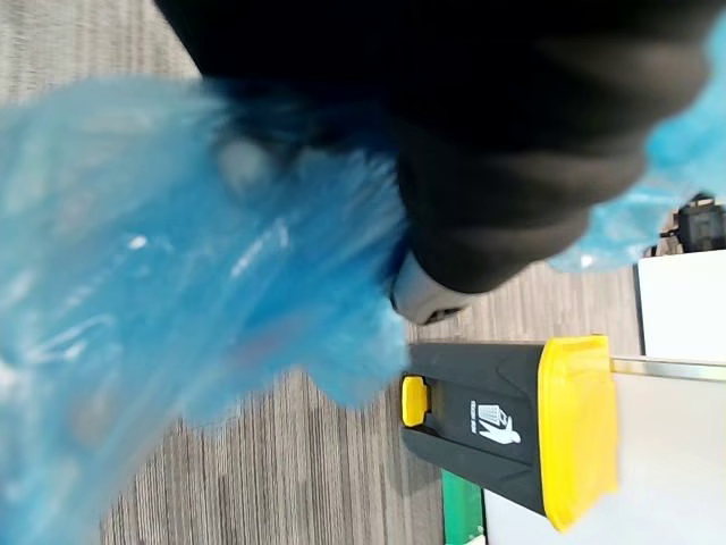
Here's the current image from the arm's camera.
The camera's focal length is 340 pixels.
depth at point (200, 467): 65 cm
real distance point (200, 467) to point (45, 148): 74 cm
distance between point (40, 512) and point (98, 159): 9 cm
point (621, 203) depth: 9 cm
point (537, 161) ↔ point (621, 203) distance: 6 cm
